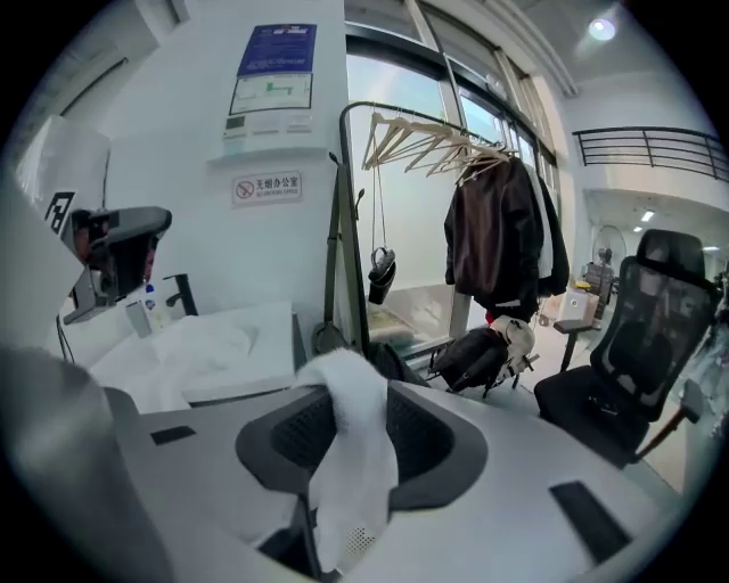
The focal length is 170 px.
point (x=296, y=315) observed depth - 62 cm
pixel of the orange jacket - not in this picture
Euclidean distance point (x=270, y=388) to point (x=379, y=322) - 102 cm
distance from camera to the dark jacket at (x=501, y=239) - 59 cm
